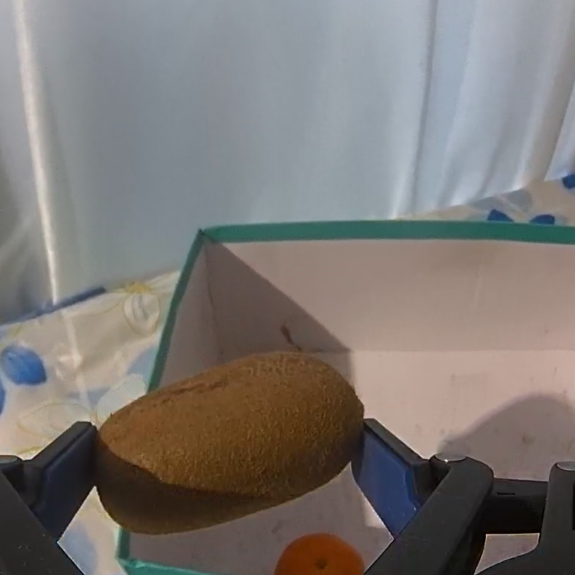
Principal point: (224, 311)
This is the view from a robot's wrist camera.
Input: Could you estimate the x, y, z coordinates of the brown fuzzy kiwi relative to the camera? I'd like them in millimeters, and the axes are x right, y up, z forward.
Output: (2, -33, 120)
